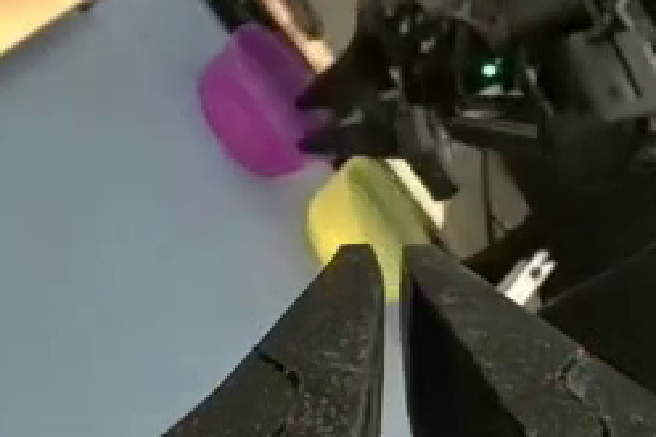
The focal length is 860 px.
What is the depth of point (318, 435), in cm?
6.1
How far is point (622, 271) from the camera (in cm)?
321.4
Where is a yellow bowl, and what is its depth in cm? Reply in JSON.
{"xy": [366, 210], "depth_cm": 69.6}
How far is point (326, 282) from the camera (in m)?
0.094
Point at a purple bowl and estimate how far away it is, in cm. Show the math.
Pixel: (255, 78)
Opposite edges: (214, 56), (297, 138)
Apparent span = √((297 − 214)² + (138 − 56)²) = 117 px
True span ≈ 8.7 cm
Depth = focal length × true span / apparent span = 860 × 8.7 / 117 = 63.9 cm
